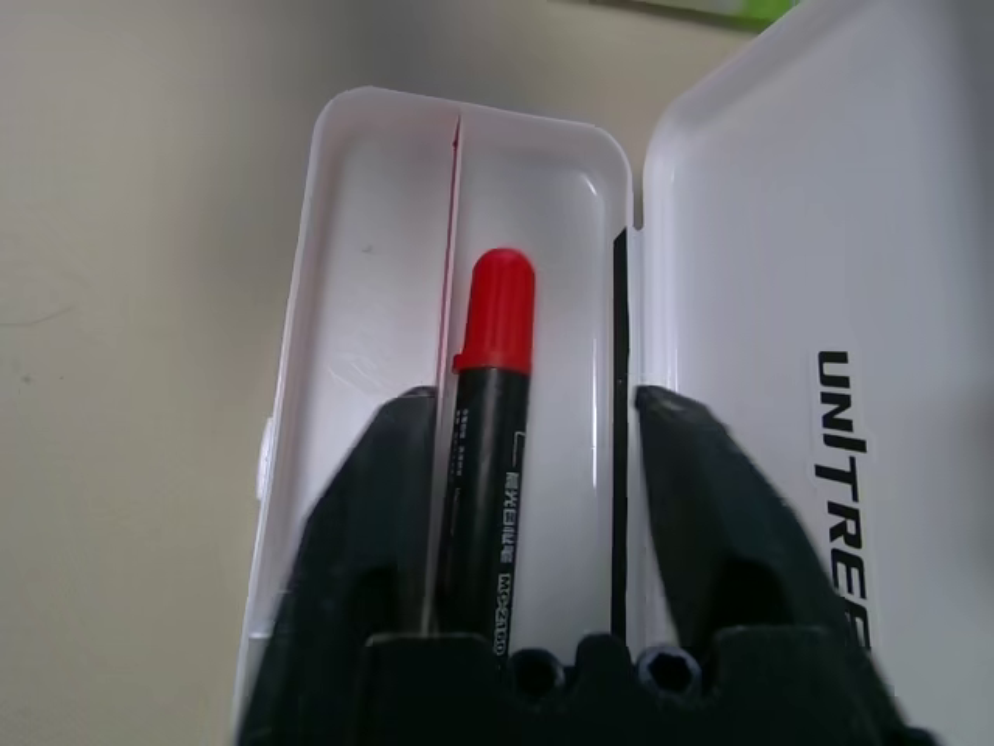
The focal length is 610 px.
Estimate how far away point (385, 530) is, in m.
0.081
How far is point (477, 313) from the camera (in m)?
0.150
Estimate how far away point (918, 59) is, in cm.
10.4
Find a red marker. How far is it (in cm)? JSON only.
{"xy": [485, 451], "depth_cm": 13.8}
